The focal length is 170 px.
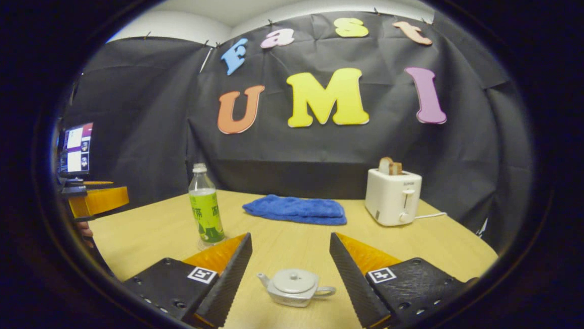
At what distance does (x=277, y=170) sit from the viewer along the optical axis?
0.739m

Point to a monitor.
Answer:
(75,149)

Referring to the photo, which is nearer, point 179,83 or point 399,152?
point 399,152

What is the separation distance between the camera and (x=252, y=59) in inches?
30.82

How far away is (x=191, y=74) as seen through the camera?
2.747 ft

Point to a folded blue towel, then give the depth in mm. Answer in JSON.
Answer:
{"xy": [295, 209], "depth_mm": 526}

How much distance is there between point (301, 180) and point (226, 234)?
1.406 ft

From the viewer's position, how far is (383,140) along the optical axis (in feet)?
1.820

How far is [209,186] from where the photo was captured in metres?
0.310

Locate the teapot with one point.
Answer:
[295, 286]

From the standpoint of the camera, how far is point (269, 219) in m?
0.492

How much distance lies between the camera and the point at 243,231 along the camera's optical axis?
39.8cm

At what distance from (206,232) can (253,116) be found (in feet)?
2.202

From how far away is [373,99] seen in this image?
551 millimetres

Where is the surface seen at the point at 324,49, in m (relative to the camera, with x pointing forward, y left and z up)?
(0.621, -0.172, 0.696)

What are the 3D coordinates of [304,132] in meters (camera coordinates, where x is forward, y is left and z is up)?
(0.692, -0.056, 0.159)

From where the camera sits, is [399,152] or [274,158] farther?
[274,158]

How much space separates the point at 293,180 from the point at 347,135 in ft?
1.077

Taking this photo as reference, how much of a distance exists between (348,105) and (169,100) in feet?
3.483

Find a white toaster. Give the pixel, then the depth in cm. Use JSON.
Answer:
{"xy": [392, 197], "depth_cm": 36.1}
